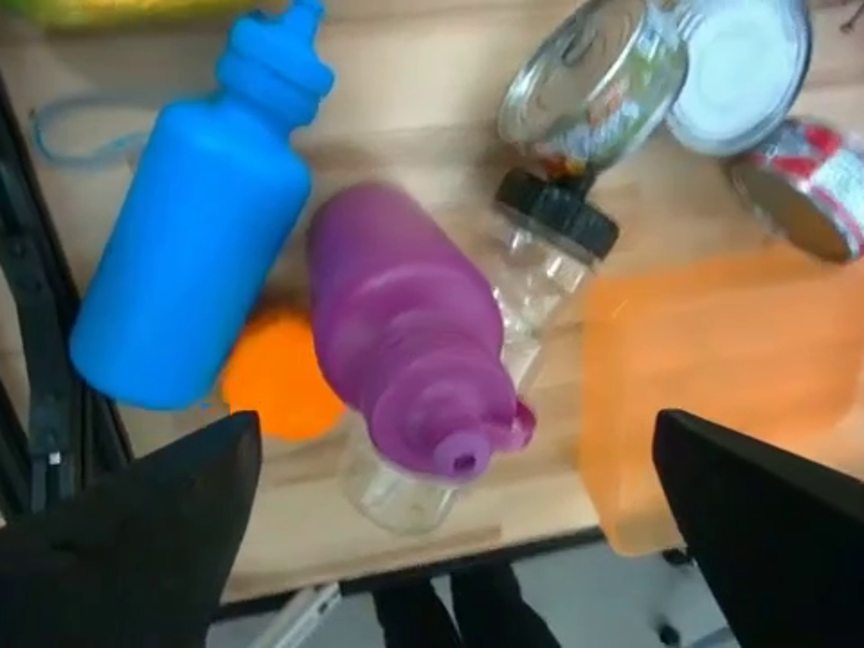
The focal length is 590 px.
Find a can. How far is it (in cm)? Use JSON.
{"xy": [818, 180], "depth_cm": 29.5}
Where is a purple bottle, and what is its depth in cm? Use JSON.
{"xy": [413, 351], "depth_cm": 17.4}
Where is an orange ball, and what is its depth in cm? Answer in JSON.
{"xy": [278, 375], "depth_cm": 30.2}
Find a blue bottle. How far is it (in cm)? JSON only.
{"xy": [188, 234], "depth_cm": 25.0}
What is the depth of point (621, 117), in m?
0.244
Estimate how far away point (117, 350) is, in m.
0.263
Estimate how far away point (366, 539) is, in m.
0.428
